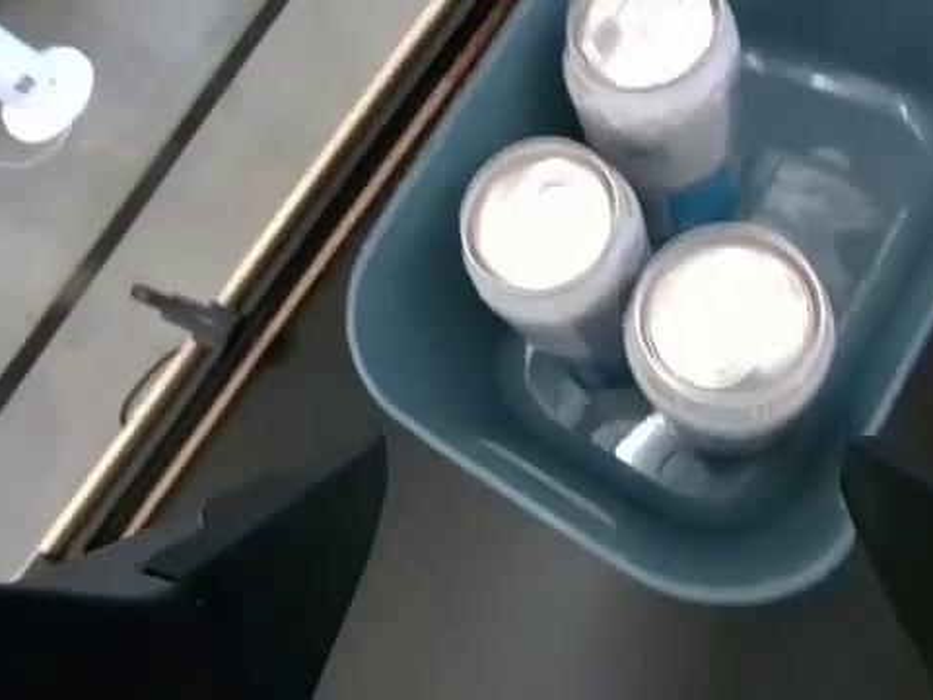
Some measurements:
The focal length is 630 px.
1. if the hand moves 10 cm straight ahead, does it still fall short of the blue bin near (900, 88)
yes
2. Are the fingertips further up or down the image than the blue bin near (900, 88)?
down
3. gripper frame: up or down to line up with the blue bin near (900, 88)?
up
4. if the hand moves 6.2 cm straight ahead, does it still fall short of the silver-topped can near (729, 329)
yes
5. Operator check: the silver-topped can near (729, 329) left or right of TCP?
right
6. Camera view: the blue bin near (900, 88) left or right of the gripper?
right
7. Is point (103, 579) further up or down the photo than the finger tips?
down
